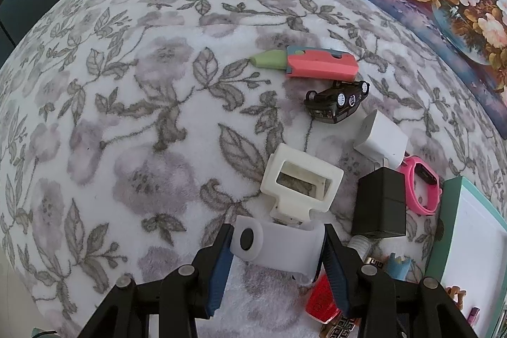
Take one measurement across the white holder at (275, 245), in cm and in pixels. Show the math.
True span ≈ 4.1 cm
Edge pixels: (232, 238), (321, 255)
Span in pixels = √((321 − 232)² + (255 − 238)²) = 91 px
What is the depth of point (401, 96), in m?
0.221
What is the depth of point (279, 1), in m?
0.226
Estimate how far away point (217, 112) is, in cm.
17.1
